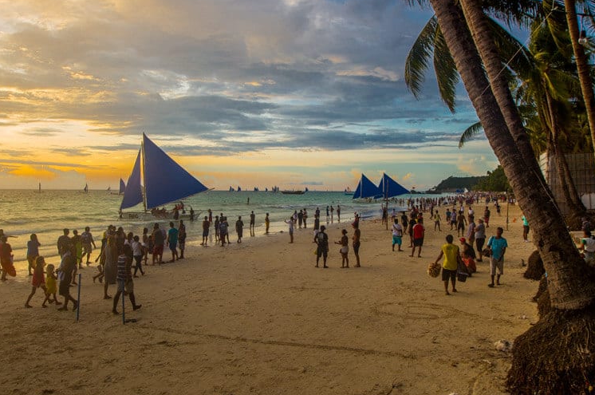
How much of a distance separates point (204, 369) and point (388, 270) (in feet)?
26.9

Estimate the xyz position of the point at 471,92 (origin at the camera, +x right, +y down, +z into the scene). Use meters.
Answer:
(2.34, -1.42, 5.38)

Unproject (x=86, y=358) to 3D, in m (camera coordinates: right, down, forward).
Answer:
(-3.40, 2.59, 6.58)

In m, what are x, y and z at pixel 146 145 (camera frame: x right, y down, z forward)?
(-10.10, -3.47, 27.08)

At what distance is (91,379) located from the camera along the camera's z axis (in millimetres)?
5872

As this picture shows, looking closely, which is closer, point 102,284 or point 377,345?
point 377,345

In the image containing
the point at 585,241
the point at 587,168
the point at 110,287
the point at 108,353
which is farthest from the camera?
the point at 587,168

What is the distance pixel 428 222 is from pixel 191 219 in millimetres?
21927

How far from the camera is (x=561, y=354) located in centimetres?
464

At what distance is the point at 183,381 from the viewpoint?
5708 millimetres

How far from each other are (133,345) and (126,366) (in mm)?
866

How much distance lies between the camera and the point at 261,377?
5809mm

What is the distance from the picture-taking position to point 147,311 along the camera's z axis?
9107 millimetres

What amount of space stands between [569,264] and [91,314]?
8951 mm

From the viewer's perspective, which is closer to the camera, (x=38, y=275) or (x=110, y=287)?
(x=38, y=275)

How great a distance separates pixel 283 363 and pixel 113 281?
6.03 metres

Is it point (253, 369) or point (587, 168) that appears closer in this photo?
point (253, 369)

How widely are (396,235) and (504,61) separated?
297 inches

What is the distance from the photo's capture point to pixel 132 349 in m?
6.88

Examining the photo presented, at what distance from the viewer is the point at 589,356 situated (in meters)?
4.46

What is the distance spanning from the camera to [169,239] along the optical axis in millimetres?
16050

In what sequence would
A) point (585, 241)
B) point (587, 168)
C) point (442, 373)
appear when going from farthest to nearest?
point (587, 168) > point (585, 241) > point (442, 373)

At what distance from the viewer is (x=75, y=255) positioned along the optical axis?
40.8 feet
